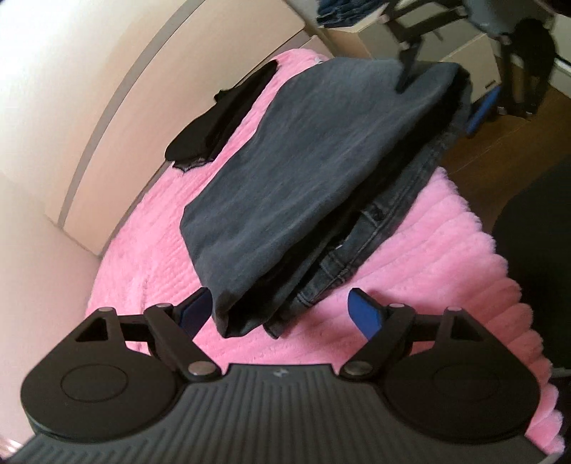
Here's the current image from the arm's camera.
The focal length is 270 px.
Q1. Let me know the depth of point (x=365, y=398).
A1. about 5.3 centimeters

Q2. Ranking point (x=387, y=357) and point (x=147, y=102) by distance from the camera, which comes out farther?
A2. point (x=147, y=102)

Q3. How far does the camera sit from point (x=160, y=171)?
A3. about 94.1 centimeters

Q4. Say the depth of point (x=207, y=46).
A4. about 66.0 centimeters

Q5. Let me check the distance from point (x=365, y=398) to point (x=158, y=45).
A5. about 98.3 centimeters

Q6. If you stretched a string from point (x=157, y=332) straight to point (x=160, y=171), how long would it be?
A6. about 101.9 centimeters

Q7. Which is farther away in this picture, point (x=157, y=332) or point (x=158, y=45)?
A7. point (x=158, y=45)

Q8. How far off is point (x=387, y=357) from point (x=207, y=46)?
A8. about 91.8 centimeters

